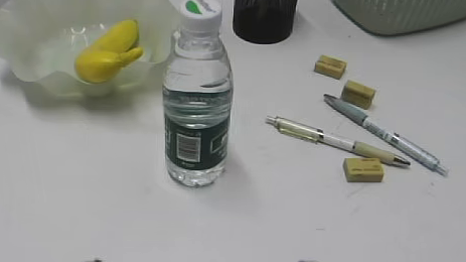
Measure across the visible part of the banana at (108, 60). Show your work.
Real span ≈ 2.7 cm
Edge pixels: (108, 50), (109, 79)
Span in the image = √((109 − 108)² + (79 − 50)²) = 29 px
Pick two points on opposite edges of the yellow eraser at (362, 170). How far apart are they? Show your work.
Real span ≈ 3.5 cm
Edge pixels: (344, 170), (382, 170)
Span in the image = 382 − 344 = 38 px
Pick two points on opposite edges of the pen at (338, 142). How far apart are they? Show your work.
Real span ≈ 14.6 cm
Edge pixels: (265, 120), (409, 164)
Span in the image = √((409 − 265)² + (164 − 120)²) = 151 px
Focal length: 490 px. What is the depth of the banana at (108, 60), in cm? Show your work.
Depth = focal length × real span ÷ span in the image = 490 × 2.7 ÷ 29 = 45.6 cm
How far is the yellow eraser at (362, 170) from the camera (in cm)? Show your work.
Depth = focal length × real span ÷ span in the image = 490 × 3.5 ÷ 38 = 45.1 cm
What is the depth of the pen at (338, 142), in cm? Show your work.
Depth = focal length × real span ÷ span in the image = 490 × 14.6 ÷ 151 = 47.4 cm
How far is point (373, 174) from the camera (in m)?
0.466
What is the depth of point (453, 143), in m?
0.508
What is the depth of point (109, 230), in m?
0.432
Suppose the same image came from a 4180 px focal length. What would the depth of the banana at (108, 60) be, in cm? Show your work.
Depth = focal length × real span ÷ span in the image = 4180 × 2.7 ÷ 29 = 389.2 cm
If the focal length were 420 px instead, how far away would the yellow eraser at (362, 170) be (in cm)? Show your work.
Depth = focal length × real span ÷ span in the image = 420 × 3.5 ÷ 38 = 38.7 cm
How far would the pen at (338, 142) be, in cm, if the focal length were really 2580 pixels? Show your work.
Depth = focal length × real span ÷ span in the image = 2580 × 14.6 ÷ 151 = 249.5 cm
